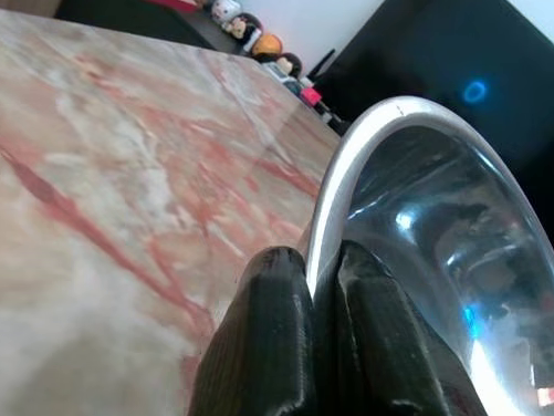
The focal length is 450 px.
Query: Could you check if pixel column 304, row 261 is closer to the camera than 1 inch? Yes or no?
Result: No.
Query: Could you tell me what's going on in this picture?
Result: A gripper with dark fingers pinches the rim of a shiny metal bowl-like object by a pink and cream marbled surface, with small figurines and a dark screen in the background.
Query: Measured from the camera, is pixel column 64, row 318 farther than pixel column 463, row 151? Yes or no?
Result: Yes.
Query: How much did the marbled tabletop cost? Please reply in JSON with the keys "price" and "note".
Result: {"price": null, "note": "The photo doesn't show what the tabletop cost, so I can't tell."}
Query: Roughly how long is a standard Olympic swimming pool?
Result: 50 metres
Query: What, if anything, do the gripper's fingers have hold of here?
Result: The dark fingers are gripping the rim of a shiny metal bowl-like object.
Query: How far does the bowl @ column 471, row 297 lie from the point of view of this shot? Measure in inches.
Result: 7.8 inches.
